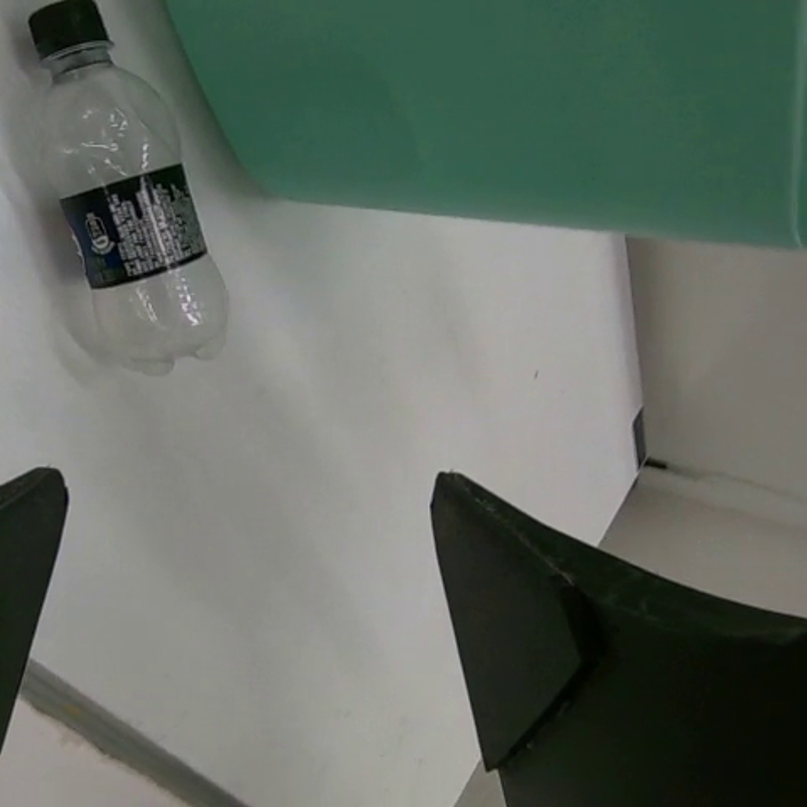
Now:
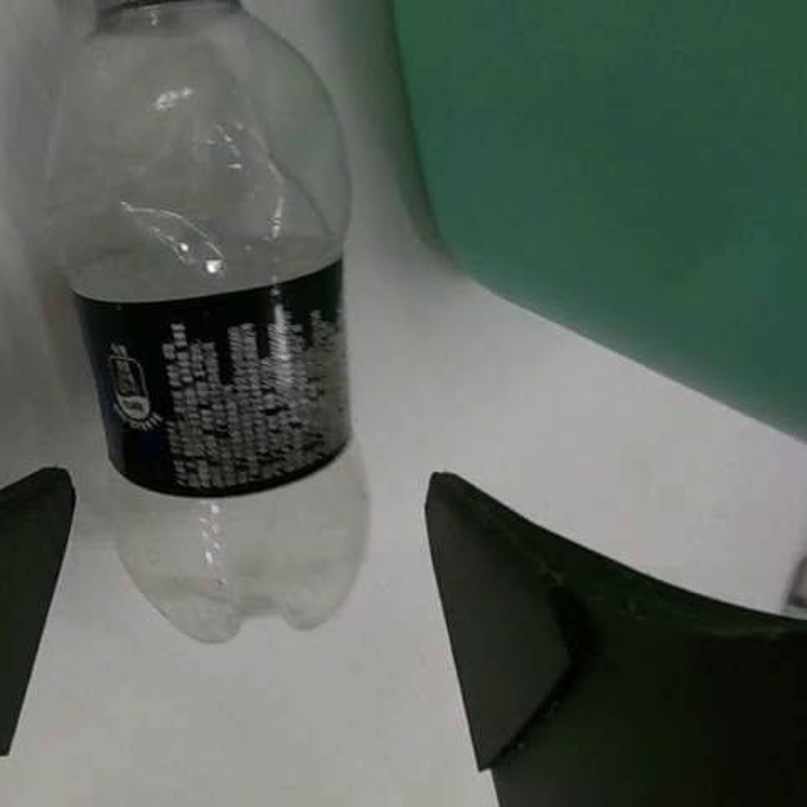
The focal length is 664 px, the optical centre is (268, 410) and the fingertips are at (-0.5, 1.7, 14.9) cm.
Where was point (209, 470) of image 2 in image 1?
[141, 264]
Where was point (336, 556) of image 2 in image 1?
[215, 316]
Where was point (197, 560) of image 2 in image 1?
[143, 321]
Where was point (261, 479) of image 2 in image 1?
[165, 264]
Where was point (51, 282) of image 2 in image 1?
[46, 210]
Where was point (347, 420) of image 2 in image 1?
[203, 240]
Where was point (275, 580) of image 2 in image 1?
[186, 331]
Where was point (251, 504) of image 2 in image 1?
[163, 280]
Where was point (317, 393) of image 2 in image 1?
[182, 222]
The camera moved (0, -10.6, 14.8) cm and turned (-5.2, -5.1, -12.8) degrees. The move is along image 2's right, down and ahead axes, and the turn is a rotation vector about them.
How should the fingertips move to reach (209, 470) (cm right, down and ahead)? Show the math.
In image 1: (141, 264)
Lens distortion: small
Without the rotation = (141, 264) rotated by (5.2, 5.1, 12.8) degrees = (241, 183)
Shift in y = 183 - 470 = -287 px
Pixels from centre = 183 - 410 = -227 px
Depth = (focal length * move down - pixels from centre * move ahead) / shift = (664 * (-10.6) - (-227) * 14.8) / (-287) = (-7038.4 - (-3359.6)) / (-287) = -3678.8 / (-287) = 12.8 cm
Right of the camera = (x - centre x) * depth / focal length = (209 - 268) * 12.8 / 664 = -1.1 cm
Down from the camera = (y - centre y) * depth / focal length = (470 - 410) * 12.8 / 664 = 1.2 cm
From the fingertips = (right, down, depth) - fingertips = (-1.1, 1.2, 12.8) - (-0.5, 1.7, 14.9) = (-0.6, -0.5, -2.1) cm
Between the fingers? no
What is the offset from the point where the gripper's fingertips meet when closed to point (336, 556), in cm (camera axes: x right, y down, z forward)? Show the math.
In image 1: (215, 316)
Lens distortion: small
Without the rotation = (215, 316) rotated by (5.2, 5.1, 12.8) degrees = (303, 251)
Shift in y = 251 - 556 = -305 px
Pixels from centre = 251 - 410 = -159 px
Depth = (focal length * move down - pixels from centre * move ahead) / shift = (664 * (-10.6) - (-159) * 14.8) / (-305) = (-7038.4 - (-2353.2)) / (-305) = -4685.2 / (-305) = 15.4 cm
Right of the camera = (x - centre x) * depth / focal length = (336 - 268) * 15.4 / 664 = 1.6 cm
Down from the camera = (y - centre y) * depth / focal length = (556 - 410) * 15.4 / 664 = 3.4 cm
From the fingertips = (right, down, depth) - fingertips = (1.6, 3.4, 15.4) - (-0.5, 1.7, 14.9) = (2.1, 1.7, 0.5) cm
Between the fingers? maybe
